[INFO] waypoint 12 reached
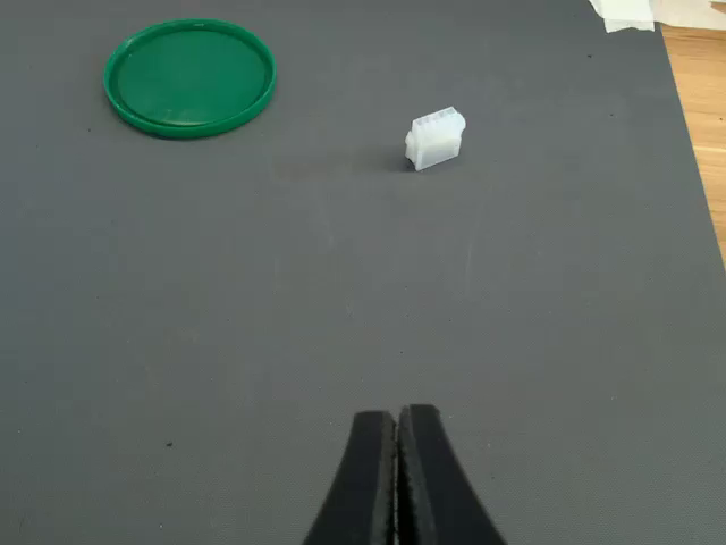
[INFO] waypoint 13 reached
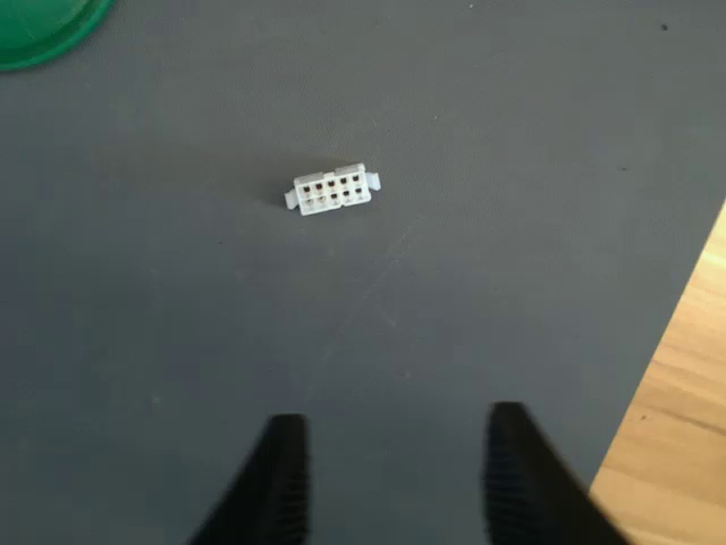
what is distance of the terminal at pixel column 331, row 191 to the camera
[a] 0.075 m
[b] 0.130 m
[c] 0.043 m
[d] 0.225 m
[d]
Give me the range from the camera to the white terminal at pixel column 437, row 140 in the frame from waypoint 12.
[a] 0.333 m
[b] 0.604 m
[a]
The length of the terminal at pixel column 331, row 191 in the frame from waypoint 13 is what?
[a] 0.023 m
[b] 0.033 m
[b]
